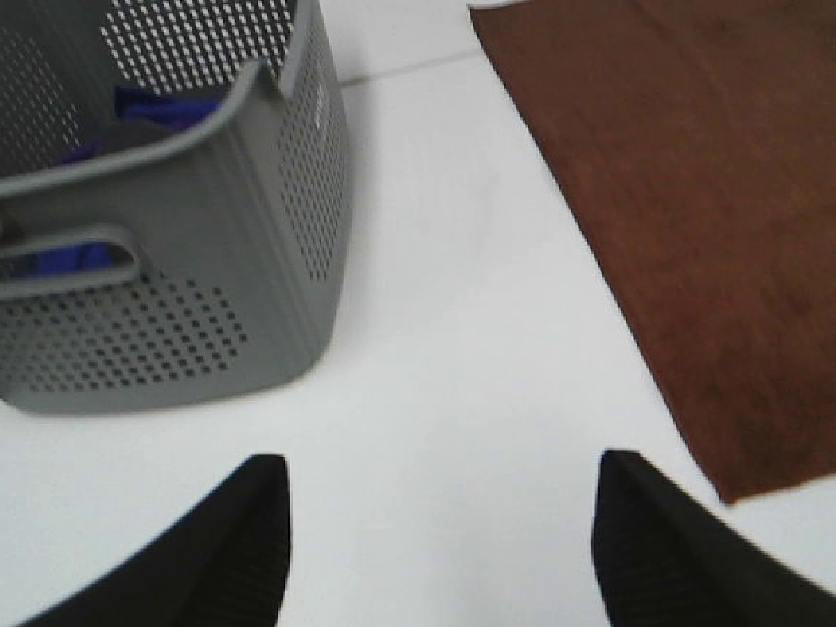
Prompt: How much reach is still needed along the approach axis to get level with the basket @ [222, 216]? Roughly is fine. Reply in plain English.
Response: 10 inches forward.

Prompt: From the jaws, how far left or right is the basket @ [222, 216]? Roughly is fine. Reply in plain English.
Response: Estimate: 4 inches to the left.

